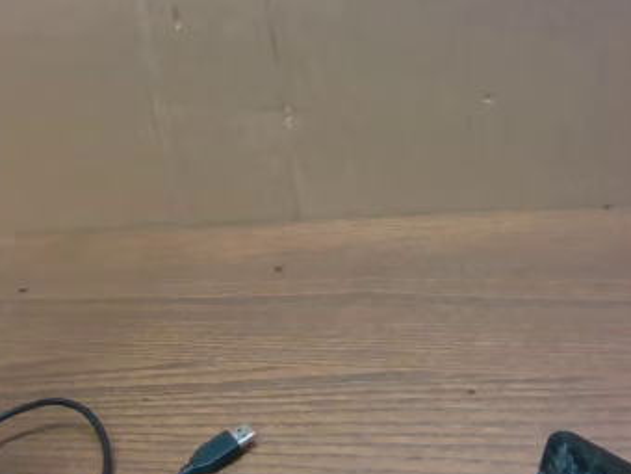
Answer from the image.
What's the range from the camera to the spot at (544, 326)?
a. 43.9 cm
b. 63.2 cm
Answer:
a. 43.9 cm
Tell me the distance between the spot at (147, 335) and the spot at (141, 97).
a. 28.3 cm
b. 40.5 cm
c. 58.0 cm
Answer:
a. 28.3 cm
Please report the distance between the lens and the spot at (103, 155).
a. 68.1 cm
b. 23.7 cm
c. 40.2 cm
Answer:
a. 68.1 cm
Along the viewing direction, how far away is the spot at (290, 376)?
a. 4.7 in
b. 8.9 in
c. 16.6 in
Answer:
c. 16.6 in
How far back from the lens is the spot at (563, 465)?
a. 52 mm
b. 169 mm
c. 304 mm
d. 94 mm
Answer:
d. 94 mm
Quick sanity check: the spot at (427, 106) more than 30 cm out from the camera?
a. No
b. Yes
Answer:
b. Yes
